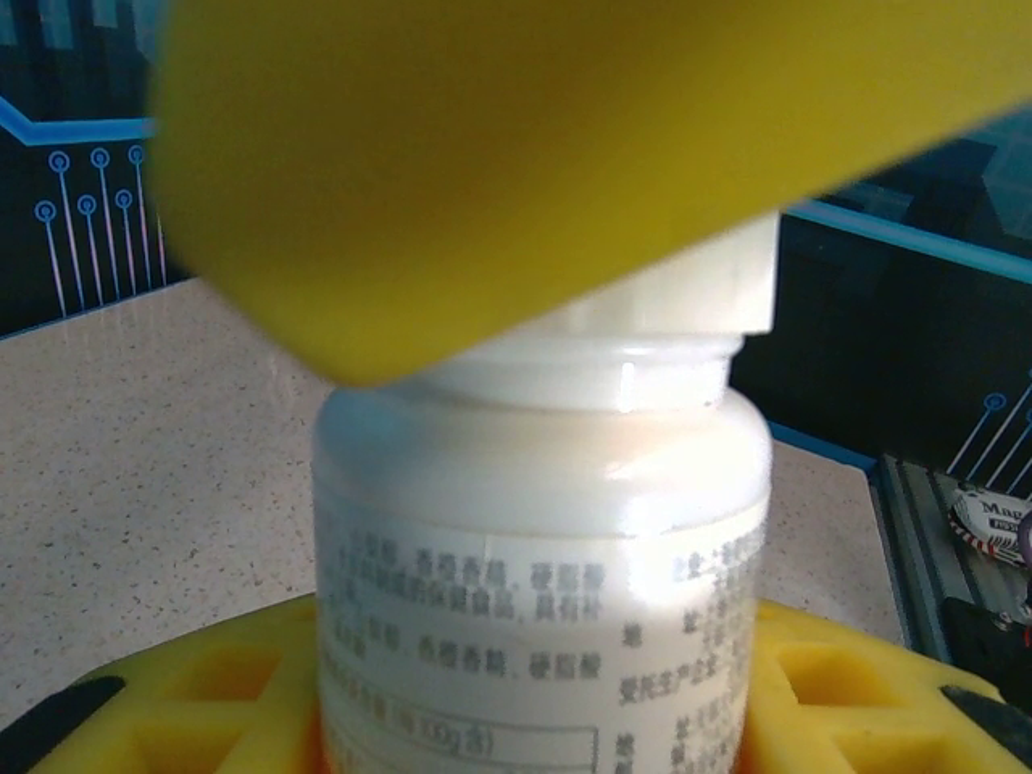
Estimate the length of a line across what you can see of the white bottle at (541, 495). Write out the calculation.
Actual size ≈ 4.1 cm
Edge pixels: (315, 495), (768, 495)
Apparent size = 768 − 315 = 453 px
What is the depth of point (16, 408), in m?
0.432
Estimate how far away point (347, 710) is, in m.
0.054
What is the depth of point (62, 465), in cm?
39.6
